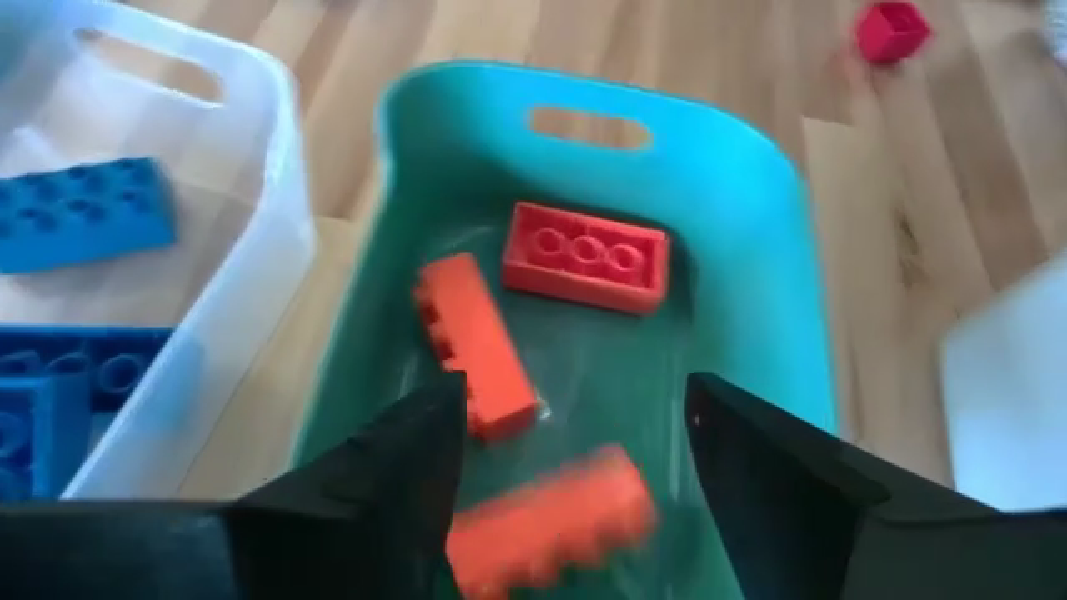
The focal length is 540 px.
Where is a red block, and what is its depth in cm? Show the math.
Location: (584, 259)
Edges: (507, 242), (668, 277)
Apparent size = √((668 - 507)² + (277 - 242)²) = 165 px
Real size ≈ 6.7 cm
Distance = focal length × real size / apparent size = 540 × 6.7 / 165 = 21.9 cm
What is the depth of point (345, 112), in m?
0.271
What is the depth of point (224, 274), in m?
0.166
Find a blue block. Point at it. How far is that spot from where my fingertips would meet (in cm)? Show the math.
Where the fingertips would meet: pixel (587, 399), depth ≈ 11.0 cm
Blue block: pixel (87, 214), depth ≈ 20.0 cm
Forward = object depth - fingertip depth = 20.0 - 11.0 = 9.0 cm
Right of the fingertips ≈ -17.9 cm
Down from the fingertips ≈ -5.3 cm
Total distance = √(forward² + right² + down²) = √(9.0² + (-17.9)² + (-5.3)²) = 20.7 cm
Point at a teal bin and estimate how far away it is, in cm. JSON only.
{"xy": [709, 185], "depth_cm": 20.9}
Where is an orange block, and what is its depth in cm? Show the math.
Location: (454, 299)
Edges: (438, 262), (511, 434)
Apparent size = √((511 - 438)² + (434 - 262)²) = 187 px
Real size ≈ 6.8 cm
Distance = focal length × real size / apparent size = 540 × 6.8 / 187 = 19.6 cm
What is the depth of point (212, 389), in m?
0.184
